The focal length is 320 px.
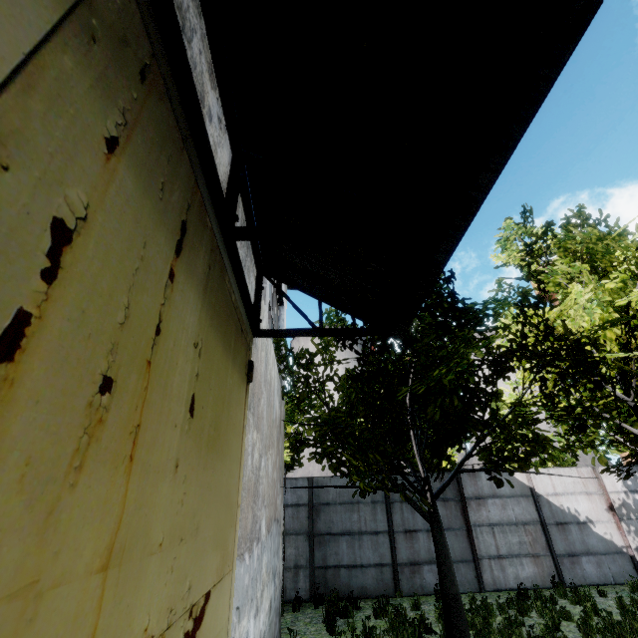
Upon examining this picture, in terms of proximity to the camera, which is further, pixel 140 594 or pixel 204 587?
pixel 204 587

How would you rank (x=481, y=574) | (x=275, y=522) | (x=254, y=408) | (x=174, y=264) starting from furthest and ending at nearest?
(x=481, y=574)
(x=275, y=522)
(x=254, y=408)
(x=174, y=264)

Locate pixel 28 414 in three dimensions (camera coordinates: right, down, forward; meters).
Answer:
(-0.55, 0.18, 0.60)

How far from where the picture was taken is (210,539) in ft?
5.77

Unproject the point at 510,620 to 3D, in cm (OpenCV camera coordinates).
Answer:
(473, 743, 786)

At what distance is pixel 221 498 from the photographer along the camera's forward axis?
6.56 ft

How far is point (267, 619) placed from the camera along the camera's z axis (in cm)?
457

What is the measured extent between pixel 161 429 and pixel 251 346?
2.07 m

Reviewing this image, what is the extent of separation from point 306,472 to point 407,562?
60.4m

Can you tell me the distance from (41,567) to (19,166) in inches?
30.3

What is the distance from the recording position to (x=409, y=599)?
10477 mm

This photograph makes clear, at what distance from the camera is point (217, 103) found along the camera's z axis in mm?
2123

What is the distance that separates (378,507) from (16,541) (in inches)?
530

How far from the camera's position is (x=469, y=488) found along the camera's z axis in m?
12.5

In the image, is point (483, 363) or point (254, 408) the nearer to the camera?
point (254, 408)

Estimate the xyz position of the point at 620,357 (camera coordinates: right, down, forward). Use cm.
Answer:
(604, 77, 639)

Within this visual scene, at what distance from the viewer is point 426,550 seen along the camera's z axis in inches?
448

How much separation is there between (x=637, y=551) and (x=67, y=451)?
18310mm

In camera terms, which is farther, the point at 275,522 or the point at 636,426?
the point at 636,426

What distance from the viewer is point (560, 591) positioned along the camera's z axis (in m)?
9.96

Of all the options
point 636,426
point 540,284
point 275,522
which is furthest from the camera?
point 540,284

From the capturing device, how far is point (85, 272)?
764mm

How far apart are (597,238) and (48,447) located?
1017 centimetres
